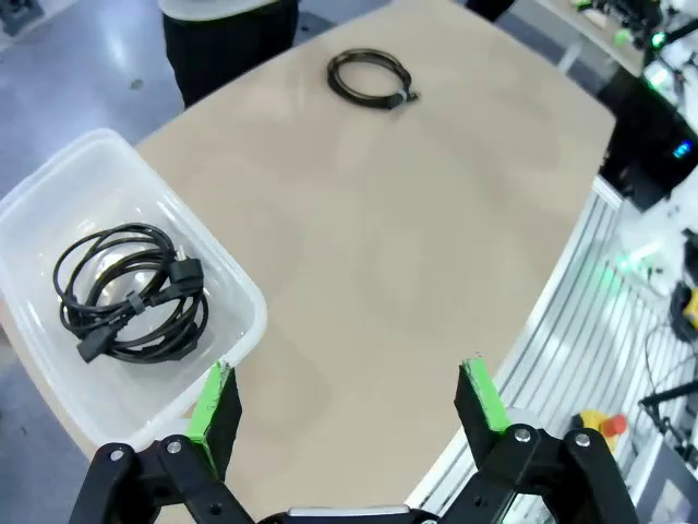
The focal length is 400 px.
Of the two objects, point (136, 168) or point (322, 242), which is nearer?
point (136, 168)

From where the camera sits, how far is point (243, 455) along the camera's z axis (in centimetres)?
38.8

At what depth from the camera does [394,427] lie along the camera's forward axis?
1.404ft

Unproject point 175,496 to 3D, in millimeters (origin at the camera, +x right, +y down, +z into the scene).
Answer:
(-48, 64, 92)

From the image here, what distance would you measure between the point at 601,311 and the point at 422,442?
1.824 ft

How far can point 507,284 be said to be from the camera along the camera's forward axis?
0.531m

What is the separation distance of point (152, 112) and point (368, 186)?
1.602 m

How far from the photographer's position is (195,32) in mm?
689

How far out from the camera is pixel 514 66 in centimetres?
77.3

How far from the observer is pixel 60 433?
3.430ft

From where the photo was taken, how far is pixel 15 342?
1.242 ft

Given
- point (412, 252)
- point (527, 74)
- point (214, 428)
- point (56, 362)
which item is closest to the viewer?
point (214, 428)

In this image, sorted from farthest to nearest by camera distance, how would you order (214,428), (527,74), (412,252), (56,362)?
(527,74), (412,252), (56,362), (214,428)

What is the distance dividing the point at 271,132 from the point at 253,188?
108 millimetres

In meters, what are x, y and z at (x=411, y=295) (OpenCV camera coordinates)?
(0.083, 0.032, 0.499)

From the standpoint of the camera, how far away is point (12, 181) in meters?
1.391

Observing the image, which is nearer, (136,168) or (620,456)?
(136,168)

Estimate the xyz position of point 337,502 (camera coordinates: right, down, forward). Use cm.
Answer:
(-1.0, 25.4, 38.2)

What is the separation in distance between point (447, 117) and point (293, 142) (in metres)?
0.280

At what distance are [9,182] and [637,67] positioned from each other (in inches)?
109.55

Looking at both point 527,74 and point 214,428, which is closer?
point 214,428

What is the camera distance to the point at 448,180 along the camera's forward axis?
58.7 centimetres

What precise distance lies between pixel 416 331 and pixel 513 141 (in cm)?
41.9
